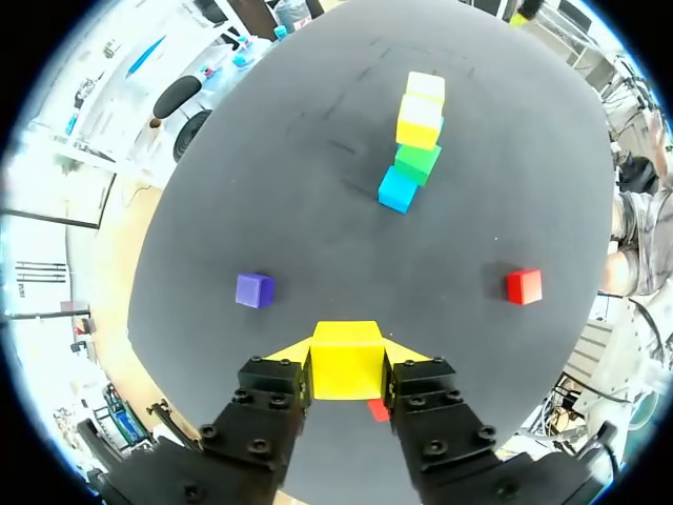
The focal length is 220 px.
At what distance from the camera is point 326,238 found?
22.6 centimetres

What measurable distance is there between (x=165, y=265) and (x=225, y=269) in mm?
140

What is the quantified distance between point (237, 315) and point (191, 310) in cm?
8.8

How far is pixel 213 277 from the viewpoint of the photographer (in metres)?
0.25

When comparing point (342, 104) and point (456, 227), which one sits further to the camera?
point (342, 104)

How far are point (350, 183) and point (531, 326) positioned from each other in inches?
10.52

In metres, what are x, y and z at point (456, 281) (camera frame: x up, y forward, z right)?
(-0.024, 0.202, 0.110)

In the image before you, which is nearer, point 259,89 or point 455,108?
point 455,108

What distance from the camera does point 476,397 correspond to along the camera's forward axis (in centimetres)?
18.8

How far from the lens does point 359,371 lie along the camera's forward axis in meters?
0.10

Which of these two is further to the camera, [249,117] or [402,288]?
[249,117]

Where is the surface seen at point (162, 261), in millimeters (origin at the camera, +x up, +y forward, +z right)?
(-7, 267, -298)

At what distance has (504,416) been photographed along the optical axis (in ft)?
0.58

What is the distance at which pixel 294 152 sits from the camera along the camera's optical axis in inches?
9.32

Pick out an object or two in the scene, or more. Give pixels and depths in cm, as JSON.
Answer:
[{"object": "yellow cube", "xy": [346, 360], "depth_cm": 9.6}]

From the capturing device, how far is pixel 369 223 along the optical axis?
219 millimetres

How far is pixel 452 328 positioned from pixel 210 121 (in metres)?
0.45

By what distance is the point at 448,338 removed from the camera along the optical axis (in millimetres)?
200
